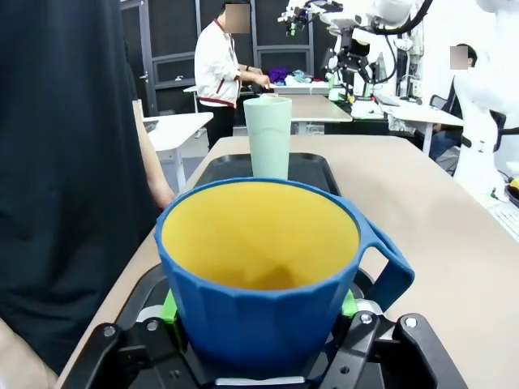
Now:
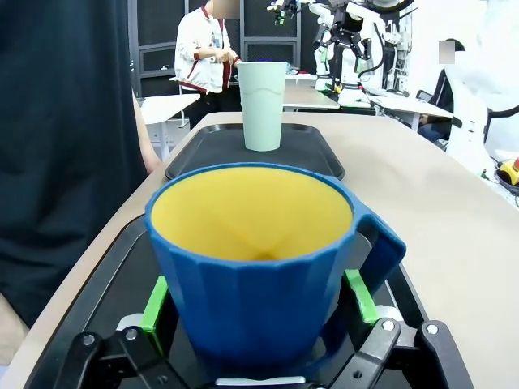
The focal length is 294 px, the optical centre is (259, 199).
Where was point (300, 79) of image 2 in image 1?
[314, 87]
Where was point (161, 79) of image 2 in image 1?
[176, 89]
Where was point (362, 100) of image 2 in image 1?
[374, 112]
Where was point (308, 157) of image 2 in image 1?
hidden
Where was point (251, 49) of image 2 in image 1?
[265, 58]
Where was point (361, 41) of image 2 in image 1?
[369, 65]
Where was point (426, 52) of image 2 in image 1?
[439, 56]
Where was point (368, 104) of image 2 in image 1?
[381, 116]
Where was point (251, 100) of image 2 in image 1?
[258, 139]
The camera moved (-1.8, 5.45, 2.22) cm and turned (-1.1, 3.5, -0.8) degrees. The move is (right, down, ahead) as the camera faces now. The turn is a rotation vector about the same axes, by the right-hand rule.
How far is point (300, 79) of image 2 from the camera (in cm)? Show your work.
Same point in image 1: (314, 87)
Lens distortion: too large to triangulate
Depth ≈ 336.9 cm
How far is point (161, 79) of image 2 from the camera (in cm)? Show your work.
Same point in image 1: (176, 89)
Lens distortion: too large to triangulate
Depth ≈ 480.7 cm
